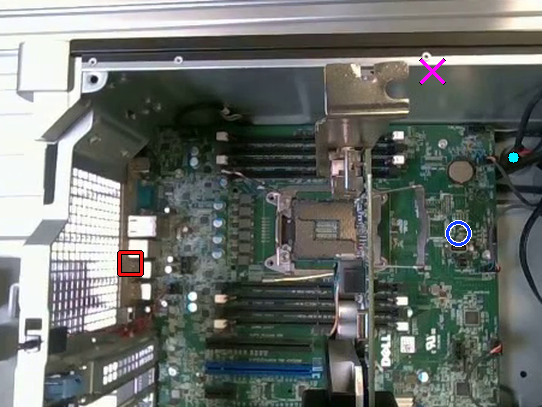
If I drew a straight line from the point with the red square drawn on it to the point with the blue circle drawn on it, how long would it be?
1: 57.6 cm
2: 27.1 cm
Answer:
2
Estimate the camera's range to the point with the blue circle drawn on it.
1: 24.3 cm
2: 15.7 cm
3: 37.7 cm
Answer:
3
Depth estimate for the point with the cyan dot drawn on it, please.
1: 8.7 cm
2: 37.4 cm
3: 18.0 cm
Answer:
2
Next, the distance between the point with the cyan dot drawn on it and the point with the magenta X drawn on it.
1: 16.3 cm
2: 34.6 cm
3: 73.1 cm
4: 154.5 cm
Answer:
1
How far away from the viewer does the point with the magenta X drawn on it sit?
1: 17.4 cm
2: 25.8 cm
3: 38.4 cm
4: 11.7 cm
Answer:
2
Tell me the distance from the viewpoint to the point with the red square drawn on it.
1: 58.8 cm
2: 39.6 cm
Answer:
2
